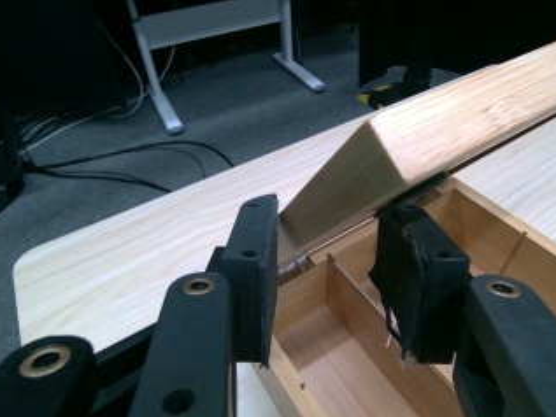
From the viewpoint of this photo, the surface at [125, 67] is 2.13 metres away.
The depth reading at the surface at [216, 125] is 1.85 metres.
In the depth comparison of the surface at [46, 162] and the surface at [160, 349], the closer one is the surface at [160, 349].
